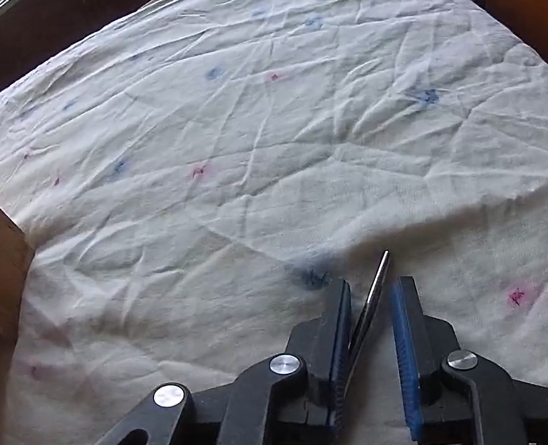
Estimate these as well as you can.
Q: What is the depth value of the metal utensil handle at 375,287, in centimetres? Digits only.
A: 12.4
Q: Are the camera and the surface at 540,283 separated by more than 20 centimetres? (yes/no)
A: No
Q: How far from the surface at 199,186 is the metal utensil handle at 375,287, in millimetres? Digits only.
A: 93
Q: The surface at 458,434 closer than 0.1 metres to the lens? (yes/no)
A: Yes
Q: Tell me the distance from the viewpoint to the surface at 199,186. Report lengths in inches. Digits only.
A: 6.9
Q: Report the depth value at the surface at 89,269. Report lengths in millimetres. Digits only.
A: 171
